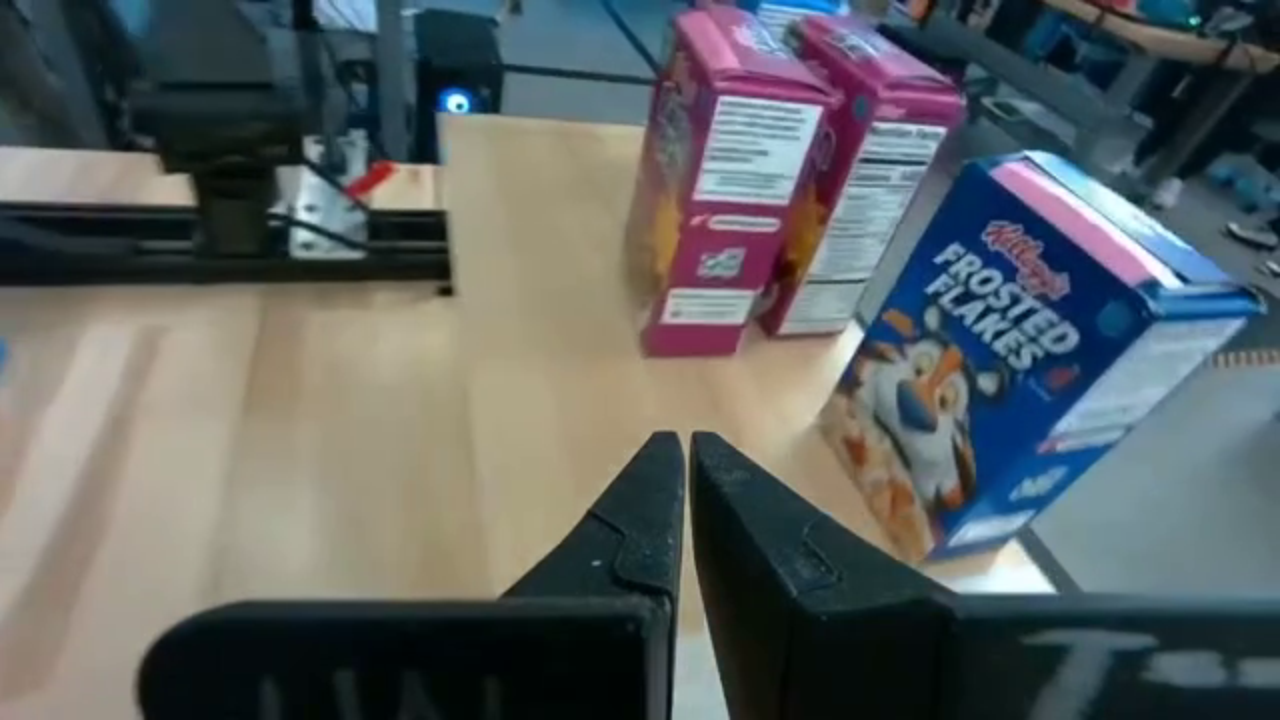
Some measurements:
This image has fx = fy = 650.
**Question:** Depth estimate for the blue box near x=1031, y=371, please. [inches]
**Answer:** 7 in

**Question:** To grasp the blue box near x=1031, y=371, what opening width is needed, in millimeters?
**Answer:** 83 mm

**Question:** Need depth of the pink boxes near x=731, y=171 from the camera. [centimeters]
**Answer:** 24 cm

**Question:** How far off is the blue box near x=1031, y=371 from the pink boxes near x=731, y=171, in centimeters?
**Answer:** 12 cm

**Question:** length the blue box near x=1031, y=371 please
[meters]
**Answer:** 0.13 m

